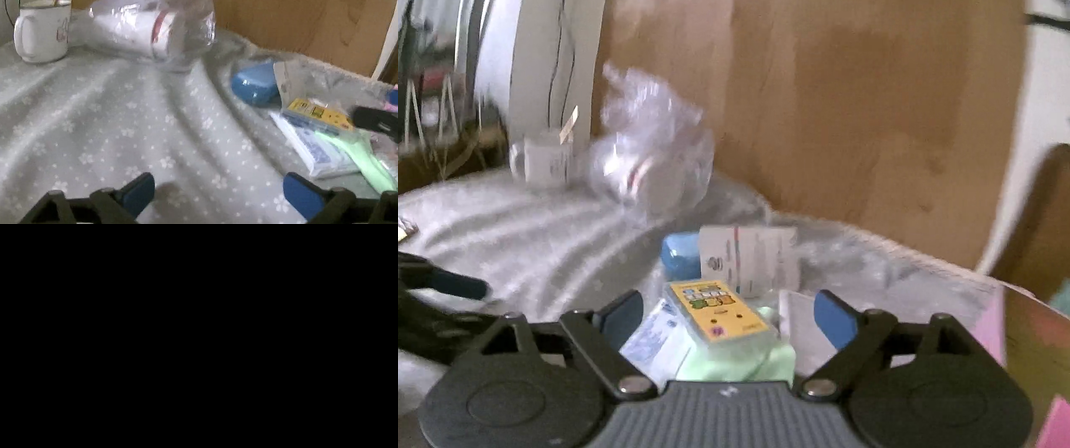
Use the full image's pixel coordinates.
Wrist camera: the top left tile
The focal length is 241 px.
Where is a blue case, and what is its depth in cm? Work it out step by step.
Position in the image: (255, 85)
Endpoints: (232, 91), (276, 84)
Size in pixels = √((276 - 232)² + (91 - 84)²) = 45 px
Actual size ≈ 5.5 cm
Depth = focal length · actual size / size in pixels = 241 · 5.5 / 45 = 29.5 cm
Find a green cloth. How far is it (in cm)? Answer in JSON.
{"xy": [368, 156], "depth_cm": 20.4}
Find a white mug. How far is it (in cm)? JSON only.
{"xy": [44, 29], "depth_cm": 24.1}
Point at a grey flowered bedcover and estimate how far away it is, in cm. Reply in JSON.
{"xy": [87, 124], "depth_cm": 18.6}
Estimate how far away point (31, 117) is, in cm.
17.1
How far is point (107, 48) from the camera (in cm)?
33.2
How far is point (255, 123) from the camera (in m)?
0.259
